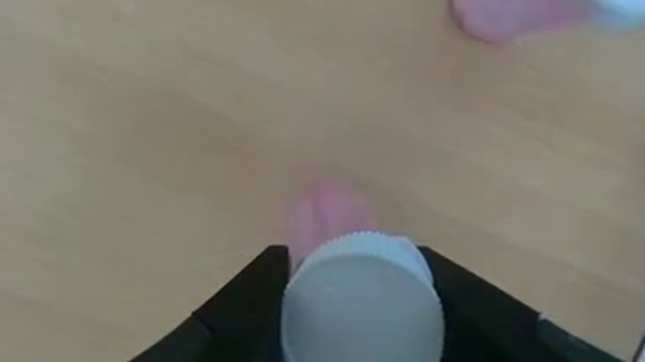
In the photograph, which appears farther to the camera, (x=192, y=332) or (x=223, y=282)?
(x=223, y=282)

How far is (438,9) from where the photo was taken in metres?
0.160

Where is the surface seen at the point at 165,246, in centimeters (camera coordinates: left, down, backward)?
(4.5, 1.9, -15.4)

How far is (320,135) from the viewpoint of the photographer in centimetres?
15.8

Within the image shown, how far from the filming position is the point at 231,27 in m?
0.150

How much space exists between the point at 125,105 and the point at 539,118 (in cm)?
12.2

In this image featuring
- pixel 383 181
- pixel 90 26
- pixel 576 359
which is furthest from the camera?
pixel 383 181

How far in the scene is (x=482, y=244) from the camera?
0.172 m

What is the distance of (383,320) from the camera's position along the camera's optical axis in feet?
0.274

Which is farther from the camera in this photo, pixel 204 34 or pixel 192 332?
pixel 204 34

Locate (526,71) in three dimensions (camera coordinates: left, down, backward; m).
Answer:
(-0.061, -0.033, -0.167)

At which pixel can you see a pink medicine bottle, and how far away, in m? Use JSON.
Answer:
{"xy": [359, 320], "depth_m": 0.083}

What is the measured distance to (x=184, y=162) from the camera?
152mm

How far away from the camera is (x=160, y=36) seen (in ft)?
0.480

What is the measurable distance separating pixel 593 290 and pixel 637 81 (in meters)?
0.068

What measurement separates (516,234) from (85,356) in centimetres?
13.4

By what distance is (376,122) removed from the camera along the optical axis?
16.1cm

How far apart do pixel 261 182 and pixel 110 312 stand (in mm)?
57
